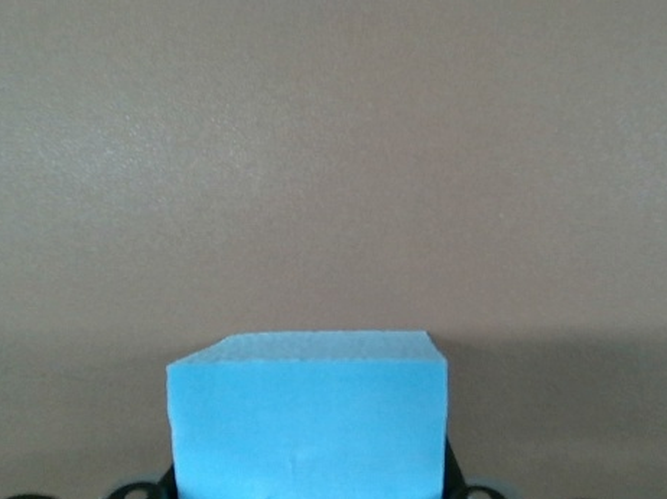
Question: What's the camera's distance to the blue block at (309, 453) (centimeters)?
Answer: 11.8 centimeters

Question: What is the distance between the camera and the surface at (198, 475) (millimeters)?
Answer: 120 millimeters

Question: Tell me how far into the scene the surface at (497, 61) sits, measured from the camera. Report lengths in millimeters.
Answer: 171 millimeters

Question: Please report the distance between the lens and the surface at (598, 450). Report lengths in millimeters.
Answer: 167 millimeters

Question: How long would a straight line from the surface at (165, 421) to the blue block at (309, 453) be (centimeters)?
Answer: 7.4 centimeters

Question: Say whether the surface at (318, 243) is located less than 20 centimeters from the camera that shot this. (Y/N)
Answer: Y

